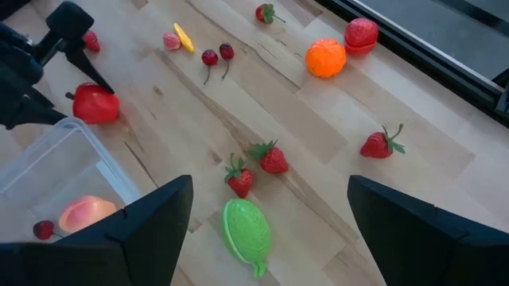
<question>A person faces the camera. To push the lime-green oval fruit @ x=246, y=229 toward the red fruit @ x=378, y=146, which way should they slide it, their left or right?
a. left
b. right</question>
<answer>a</answer>
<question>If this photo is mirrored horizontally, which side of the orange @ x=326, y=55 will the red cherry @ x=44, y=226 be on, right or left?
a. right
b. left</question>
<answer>a</answer>
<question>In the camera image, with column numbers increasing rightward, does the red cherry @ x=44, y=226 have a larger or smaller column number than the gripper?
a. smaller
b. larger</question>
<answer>a</answer>
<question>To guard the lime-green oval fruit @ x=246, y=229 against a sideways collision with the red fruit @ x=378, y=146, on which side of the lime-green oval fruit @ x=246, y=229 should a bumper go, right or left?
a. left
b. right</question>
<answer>b</answer>
